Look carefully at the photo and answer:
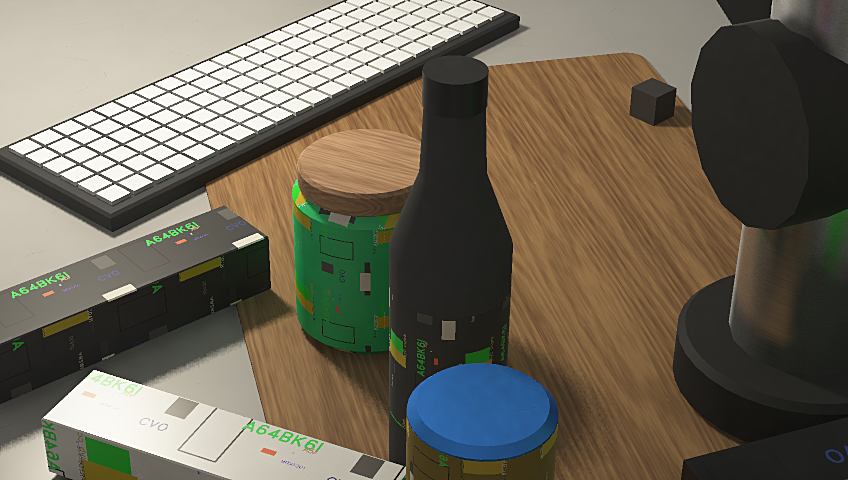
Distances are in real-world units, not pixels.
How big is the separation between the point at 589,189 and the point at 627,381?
0.22 meters

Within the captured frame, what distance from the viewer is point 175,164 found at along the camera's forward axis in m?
1.07

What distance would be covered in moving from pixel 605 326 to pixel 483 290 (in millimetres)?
216

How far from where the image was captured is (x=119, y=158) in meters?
1.07

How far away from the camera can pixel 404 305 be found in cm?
75.0

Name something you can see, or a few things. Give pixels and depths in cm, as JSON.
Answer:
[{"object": "jar", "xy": [349, 233], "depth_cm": 86.0}, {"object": "keyboard", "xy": [242, 104], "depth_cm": 114.6}]

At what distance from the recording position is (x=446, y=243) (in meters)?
0.73

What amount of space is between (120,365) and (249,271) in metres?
0.10

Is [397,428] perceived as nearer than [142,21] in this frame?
Yes

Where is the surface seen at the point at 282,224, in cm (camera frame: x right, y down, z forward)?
(-9.3, -1.0, 103.1)

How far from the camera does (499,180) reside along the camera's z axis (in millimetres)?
1084

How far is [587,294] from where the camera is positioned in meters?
0.96

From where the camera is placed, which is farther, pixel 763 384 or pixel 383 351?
pixel 383 351

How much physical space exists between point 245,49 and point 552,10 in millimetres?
279

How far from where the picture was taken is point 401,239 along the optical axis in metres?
0.74

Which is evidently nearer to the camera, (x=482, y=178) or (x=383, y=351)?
(x=482, y=178)

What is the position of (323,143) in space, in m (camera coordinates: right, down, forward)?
(-0.058, -0.056, 0.899)

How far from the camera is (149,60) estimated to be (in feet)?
4.08
